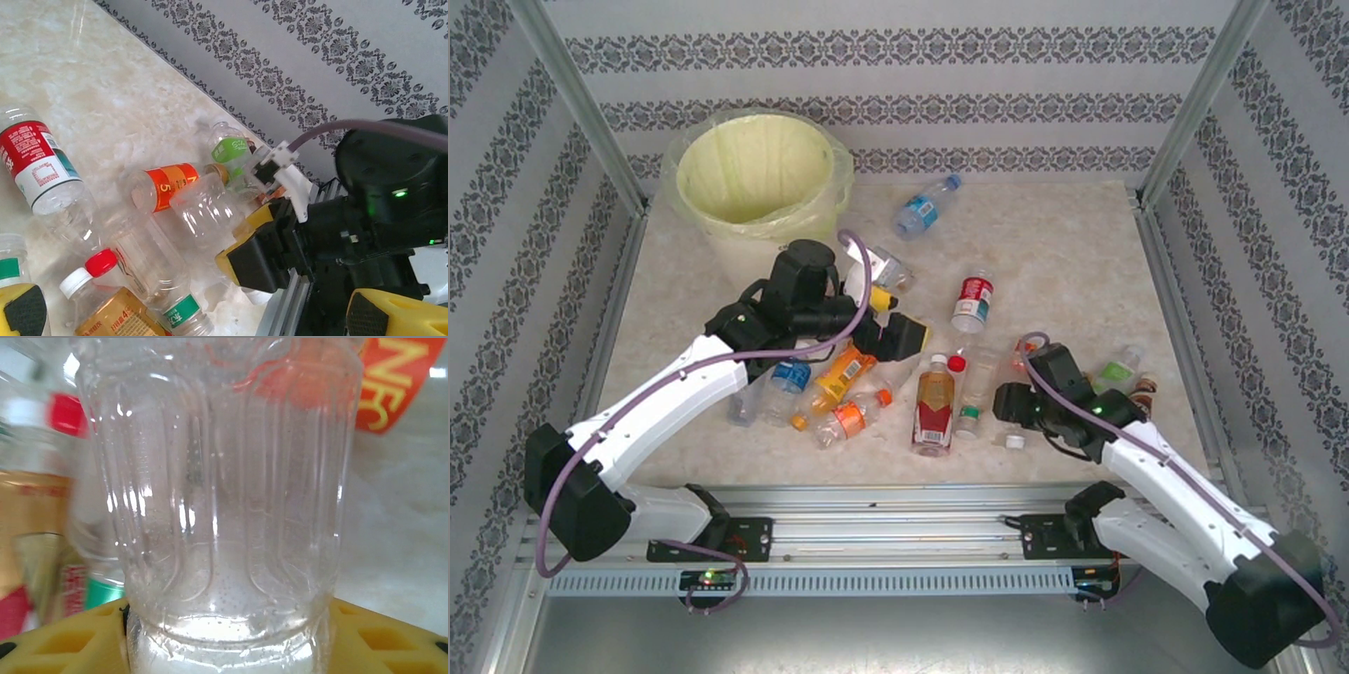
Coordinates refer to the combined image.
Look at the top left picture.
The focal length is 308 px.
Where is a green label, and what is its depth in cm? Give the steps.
Position in the image: (180, 308)
Edges: (169, 320), (195, 302)
Span in the image = sqrt((195 - 169)^2 + (320 - 302)^2) = 32 px
True span: about 3.4 cm
Distance from the camera = focal length * true span / span in the image = 308 * 3.4 / 32 = 32.7 cm
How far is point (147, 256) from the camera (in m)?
0.385
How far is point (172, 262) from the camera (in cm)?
39.4
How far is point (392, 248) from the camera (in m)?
0.249
